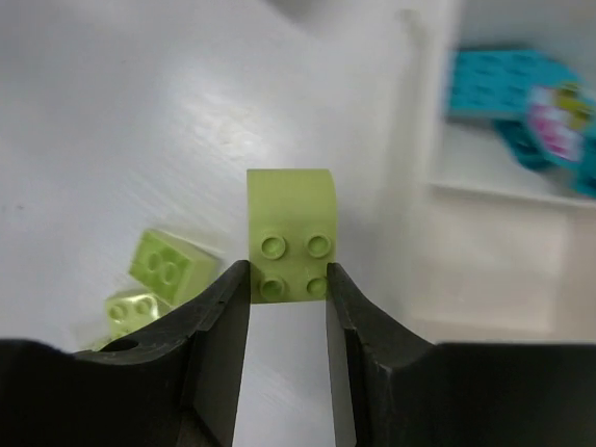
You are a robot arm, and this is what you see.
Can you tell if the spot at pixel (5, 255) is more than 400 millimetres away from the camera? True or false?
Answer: false
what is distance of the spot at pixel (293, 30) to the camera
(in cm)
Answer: 24.9
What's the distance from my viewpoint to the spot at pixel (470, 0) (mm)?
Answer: 177
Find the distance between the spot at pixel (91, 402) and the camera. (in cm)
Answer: 4.5
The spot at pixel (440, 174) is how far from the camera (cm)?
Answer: 26.0
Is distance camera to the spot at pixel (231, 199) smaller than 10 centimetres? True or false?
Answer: false
